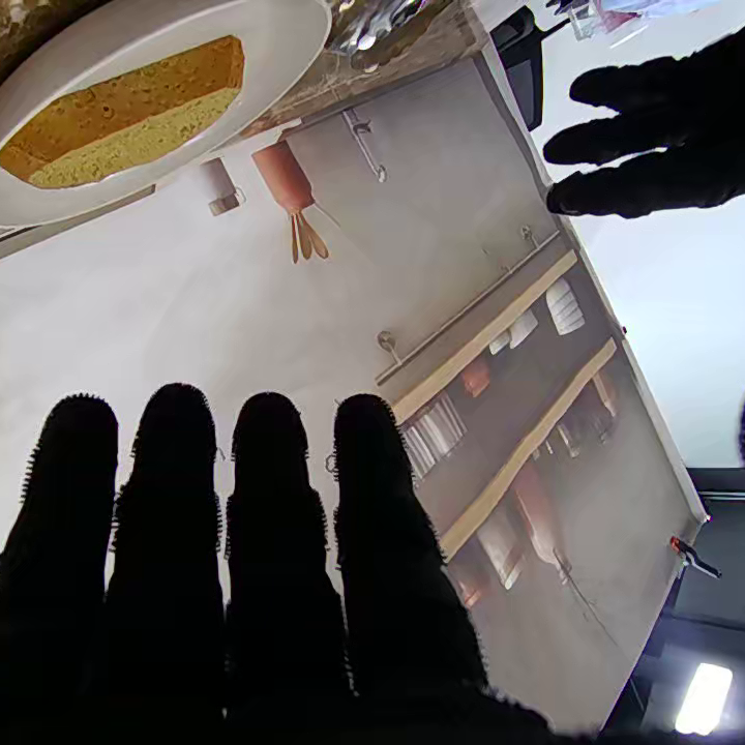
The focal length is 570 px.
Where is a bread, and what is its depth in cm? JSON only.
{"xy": [121, 122], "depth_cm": 33.9}
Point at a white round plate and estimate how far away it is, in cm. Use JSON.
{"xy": [135, 32], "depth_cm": 24.5}
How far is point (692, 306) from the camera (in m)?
2.07
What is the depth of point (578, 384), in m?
1.04
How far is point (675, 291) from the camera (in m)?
2.08
